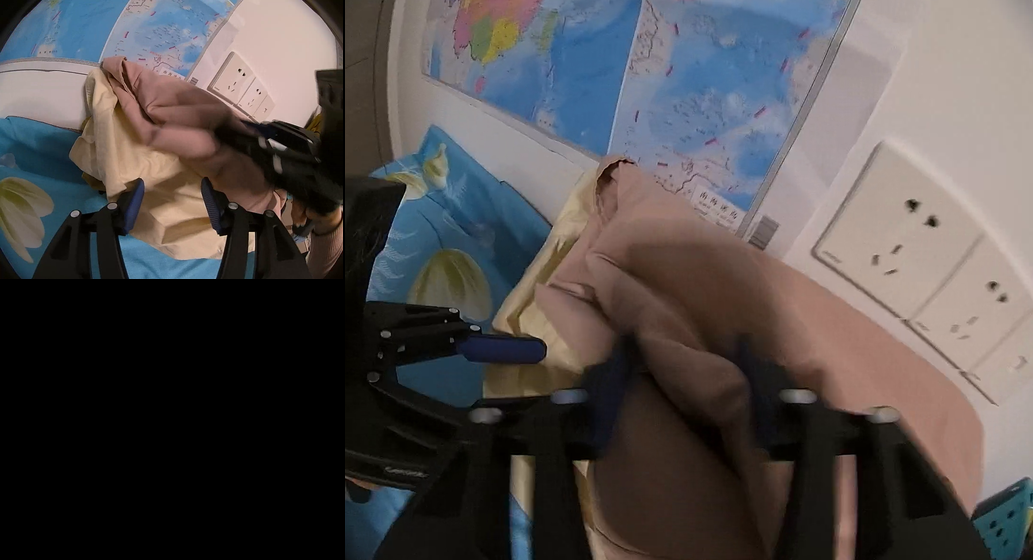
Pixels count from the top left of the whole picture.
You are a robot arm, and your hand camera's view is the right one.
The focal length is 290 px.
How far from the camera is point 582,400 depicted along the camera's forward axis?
69 millimetres

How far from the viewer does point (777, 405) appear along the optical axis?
0.230 feet

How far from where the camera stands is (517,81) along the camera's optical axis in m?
0.225

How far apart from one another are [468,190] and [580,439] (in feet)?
1.305

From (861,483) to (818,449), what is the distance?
0.019 meters

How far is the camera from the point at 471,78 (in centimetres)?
22.0

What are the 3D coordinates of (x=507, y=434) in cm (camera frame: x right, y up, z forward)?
(-4.3, -3.7, 5.3)

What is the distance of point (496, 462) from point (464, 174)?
1.338 ft

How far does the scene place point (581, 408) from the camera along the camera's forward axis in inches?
2.64

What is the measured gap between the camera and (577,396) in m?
0.071

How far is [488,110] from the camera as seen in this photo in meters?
0.251

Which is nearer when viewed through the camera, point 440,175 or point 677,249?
point 677,249

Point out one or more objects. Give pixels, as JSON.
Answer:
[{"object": "teal basket", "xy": [1008, 518]}, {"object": "pink garment", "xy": [727, 342]}]

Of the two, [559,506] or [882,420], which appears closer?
[559,506]

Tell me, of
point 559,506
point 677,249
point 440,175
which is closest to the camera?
point 559,506

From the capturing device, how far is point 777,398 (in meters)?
0.072

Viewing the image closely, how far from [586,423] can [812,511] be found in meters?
0.056

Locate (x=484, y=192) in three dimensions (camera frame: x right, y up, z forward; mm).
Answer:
(-259, 111, 296)
